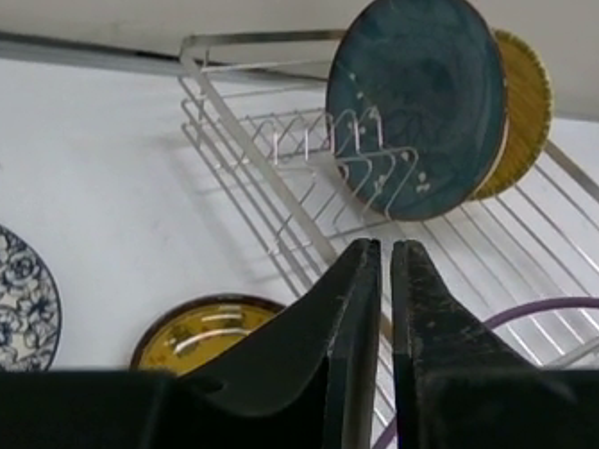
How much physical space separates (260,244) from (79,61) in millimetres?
283

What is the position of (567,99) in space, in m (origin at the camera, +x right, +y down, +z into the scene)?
(0.400, -0.187, 0.993)

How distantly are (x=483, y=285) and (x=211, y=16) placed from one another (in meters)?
0.409

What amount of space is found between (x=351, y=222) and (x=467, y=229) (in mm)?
130

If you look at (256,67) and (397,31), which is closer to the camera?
(397,31)

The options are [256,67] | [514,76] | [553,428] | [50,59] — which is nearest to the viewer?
[553,428]

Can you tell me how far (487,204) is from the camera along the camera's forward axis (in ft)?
2.475

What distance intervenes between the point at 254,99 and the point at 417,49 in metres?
0.242

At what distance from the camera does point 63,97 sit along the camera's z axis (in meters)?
0.689

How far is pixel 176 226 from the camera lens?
60.9 cm

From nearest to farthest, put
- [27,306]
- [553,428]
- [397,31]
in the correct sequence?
[553,428], [27,306], [397,31]

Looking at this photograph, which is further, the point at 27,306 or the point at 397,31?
the point at 397,31

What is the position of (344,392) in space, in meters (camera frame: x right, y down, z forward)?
(0.006, 0.023, 0.098)

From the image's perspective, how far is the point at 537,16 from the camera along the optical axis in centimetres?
87.1

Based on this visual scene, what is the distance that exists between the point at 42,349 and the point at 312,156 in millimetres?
340

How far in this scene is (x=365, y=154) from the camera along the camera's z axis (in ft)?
2.162

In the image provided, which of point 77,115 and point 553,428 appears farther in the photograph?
point 77,115

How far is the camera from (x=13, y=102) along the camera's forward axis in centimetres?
66.3

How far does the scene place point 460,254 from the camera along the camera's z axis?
2.237ft

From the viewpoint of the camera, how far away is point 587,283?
70.2 cm

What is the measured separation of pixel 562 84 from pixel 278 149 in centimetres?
48.7

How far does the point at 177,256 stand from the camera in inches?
23.07

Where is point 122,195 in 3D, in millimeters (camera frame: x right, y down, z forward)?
(-146, -25, 617)
